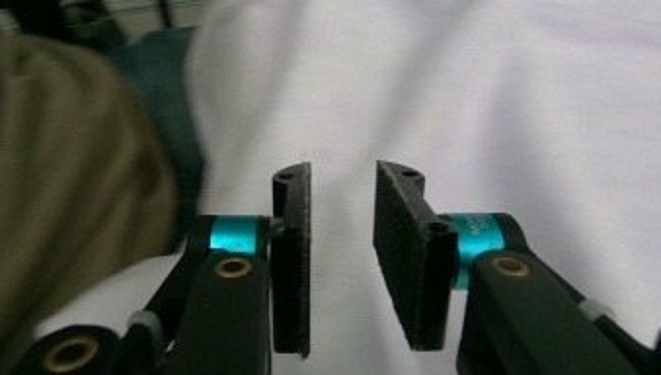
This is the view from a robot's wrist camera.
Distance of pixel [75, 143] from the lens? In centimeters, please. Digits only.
23.8
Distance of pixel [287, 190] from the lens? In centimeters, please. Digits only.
9.0
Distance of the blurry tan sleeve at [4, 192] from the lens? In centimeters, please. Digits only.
20.0
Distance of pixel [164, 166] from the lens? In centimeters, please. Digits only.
29.8
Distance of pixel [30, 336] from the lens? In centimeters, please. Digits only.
20.5
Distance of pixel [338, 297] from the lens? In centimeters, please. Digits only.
14.4
